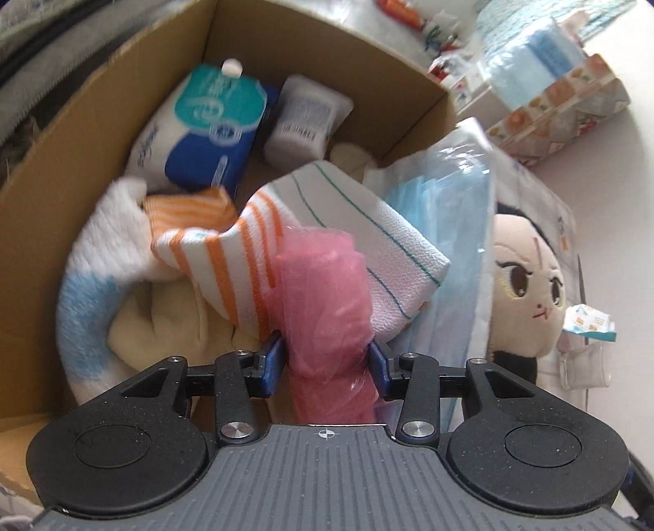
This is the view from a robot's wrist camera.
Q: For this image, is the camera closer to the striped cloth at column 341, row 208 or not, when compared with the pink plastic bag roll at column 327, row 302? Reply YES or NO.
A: NO
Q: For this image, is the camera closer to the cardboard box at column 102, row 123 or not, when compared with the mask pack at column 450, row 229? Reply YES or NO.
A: YES
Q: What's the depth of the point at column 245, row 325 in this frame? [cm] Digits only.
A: 14.5
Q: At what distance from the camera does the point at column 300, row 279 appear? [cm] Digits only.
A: 12.4
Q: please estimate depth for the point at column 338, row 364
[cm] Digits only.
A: 12.4
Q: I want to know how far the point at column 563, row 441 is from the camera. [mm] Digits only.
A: 47
